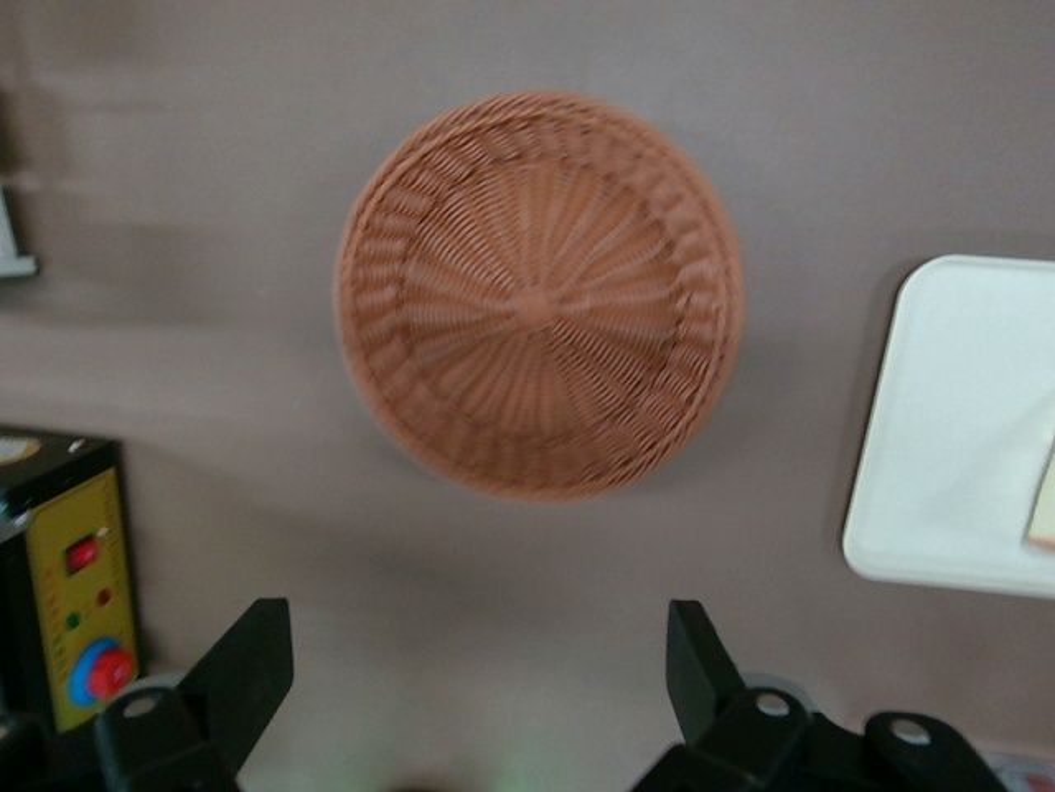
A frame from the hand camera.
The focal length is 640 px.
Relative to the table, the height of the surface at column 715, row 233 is 56 millimetres.
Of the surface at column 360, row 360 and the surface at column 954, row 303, the surface at column 360, row 360 is higher.
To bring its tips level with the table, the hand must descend 368 millimetres.
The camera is 508 millimetres above the table.
